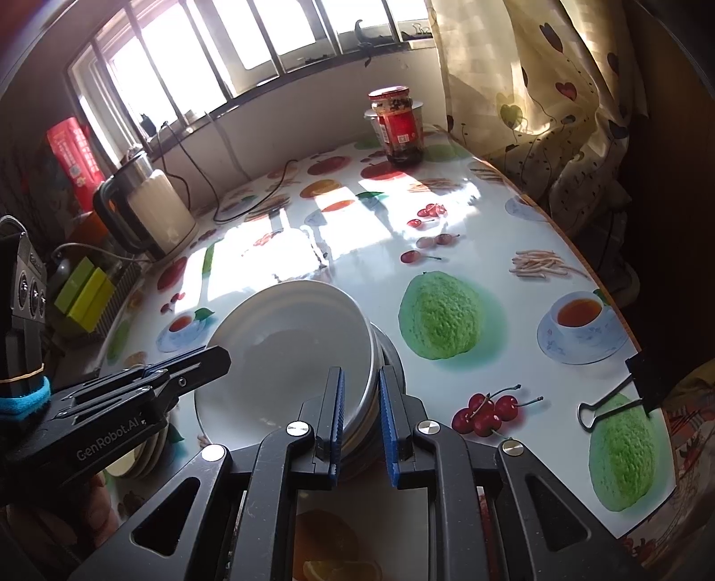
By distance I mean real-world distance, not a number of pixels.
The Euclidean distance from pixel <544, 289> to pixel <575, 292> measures 3.2 cm.
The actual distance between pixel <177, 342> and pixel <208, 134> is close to 54.0 cm.
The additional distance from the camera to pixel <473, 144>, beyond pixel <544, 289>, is 27.0 cm.
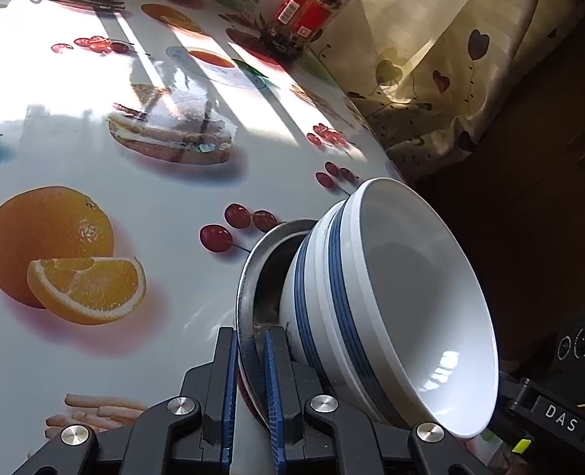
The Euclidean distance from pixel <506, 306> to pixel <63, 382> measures 115.3 cm.
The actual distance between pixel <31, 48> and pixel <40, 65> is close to 2.6 cm.
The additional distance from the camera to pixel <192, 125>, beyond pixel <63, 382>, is 13.0 cm.
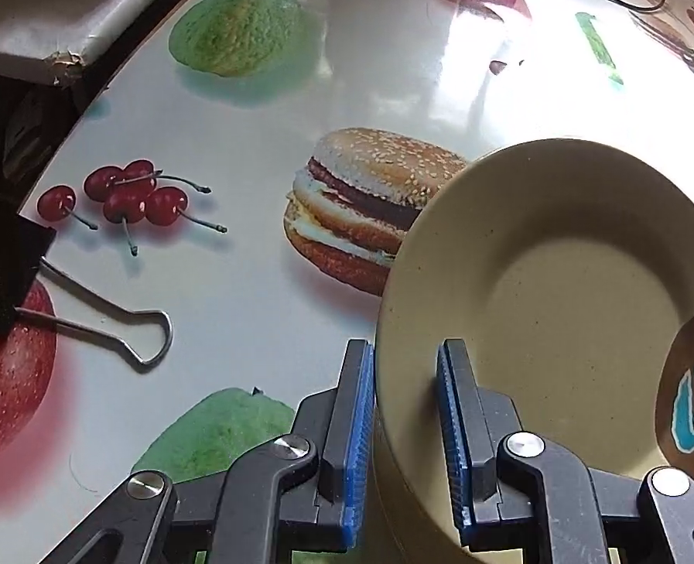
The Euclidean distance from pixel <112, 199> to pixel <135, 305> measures 5.0 cm.
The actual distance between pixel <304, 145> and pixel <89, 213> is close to 10.0 cm.
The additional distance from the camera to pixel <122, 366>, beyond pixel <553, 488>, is 9.0 cm.
